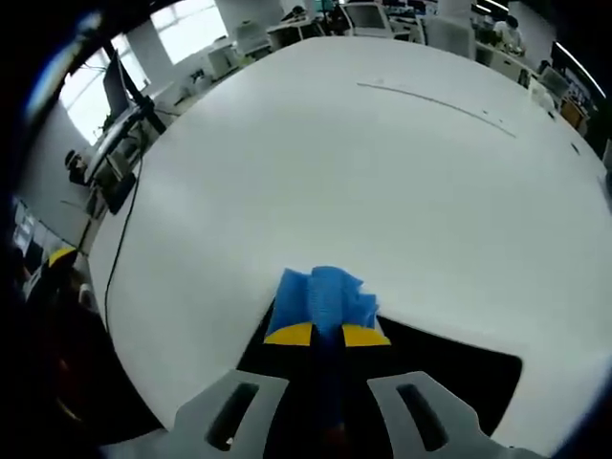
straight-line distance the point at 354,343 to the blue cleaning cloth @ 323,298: 37 millimetres
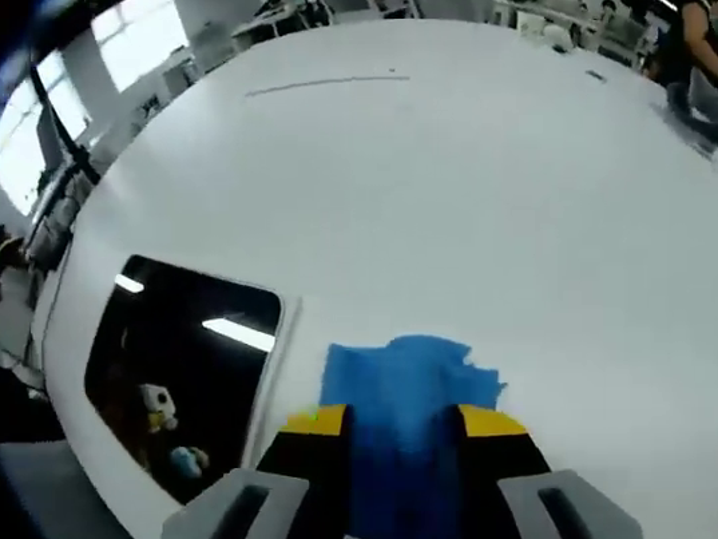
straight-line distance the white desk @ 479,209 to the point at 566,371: 119 millimetres
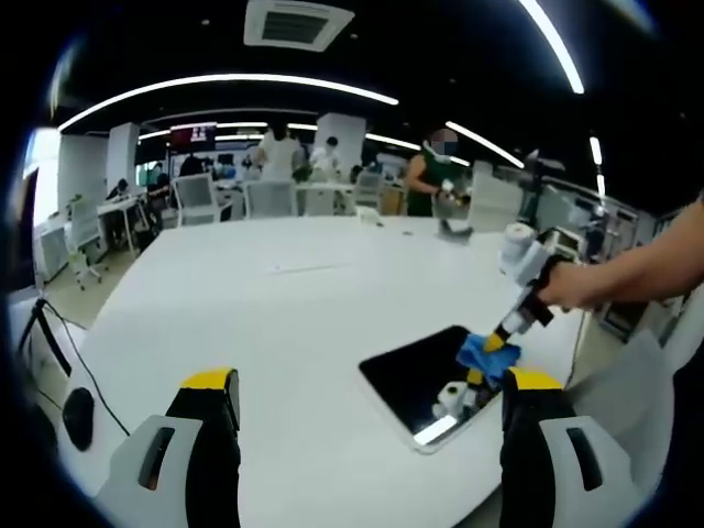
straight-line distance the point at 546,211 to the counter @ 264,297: 6374 millimetres
